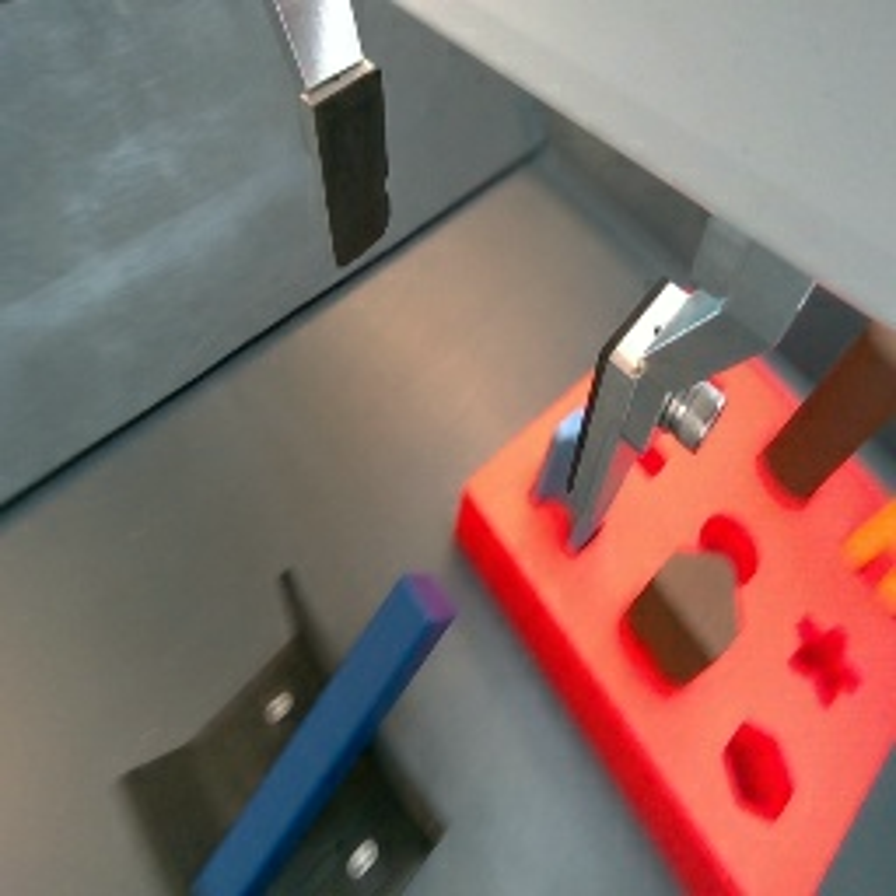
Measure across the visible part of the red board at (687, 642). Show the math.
Physical span ~ 19.5 cm
Opposite edges: (578, 717), (845, 537)
Apparent span = sqrt((845 - 578)**2 + (717 - 537)**2) = 322 px
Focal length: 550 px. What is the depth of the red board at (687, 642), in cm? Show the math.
Distance from the camera = focal length * physical span / apparent span = 550 * 19.5 / 322 = 33.3 cm
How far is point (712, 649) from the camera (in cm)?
25.3
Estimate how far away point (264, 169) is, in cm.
41.7
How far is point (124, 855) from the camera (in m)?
0.280
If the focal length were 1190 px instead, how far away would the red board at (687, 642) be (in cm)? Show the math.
Distance from the camera = focal length * physical span / apparent span = 1190 * 19.5 / 322 = 72.1 cm
